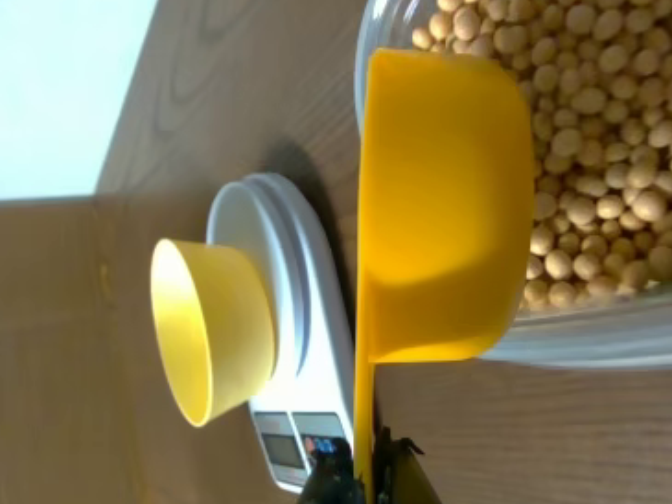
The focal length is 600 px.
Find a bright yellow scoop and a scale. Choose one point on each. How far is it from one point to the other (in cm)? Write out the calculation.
Bright yellow scoop: pixel (446, 194), depth ≈ 9.9 cm
Scale: pixel (266, 221), depth ≈ 35.4 cm
Offset in the image plane ≈ 6.8 cm
Depth offset = 35.4 - 9.9 = 25.5 cm
Distance = √(offset in the image plane² + depth offset²) = √(6.8² + 25.5²) = 26.4 cm
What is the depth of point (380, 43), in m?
0.18
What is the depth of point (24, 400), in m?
1.01
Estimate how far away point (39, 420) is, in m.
1.02
